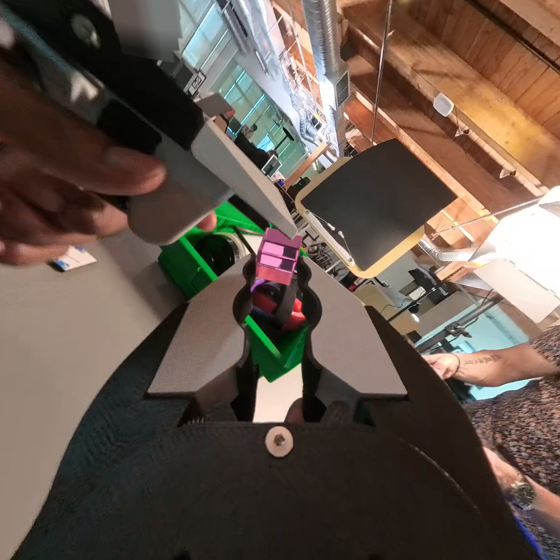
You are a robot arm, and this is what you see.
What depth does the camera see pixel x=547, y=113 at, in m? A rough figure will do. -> 2.44 m
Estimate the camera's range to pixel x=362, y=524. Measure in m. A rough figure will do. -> 0.04 m
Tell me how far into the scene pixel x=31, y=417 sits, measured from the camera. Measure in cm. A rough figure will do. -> 12 cm
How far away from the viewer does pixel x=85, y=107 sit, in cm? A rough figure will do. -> 9 cm
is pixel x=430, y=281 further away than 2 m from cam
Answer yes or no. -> no
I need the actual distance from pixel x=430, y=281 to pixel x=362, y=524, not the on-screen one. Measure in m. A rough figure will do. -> 1.86 m
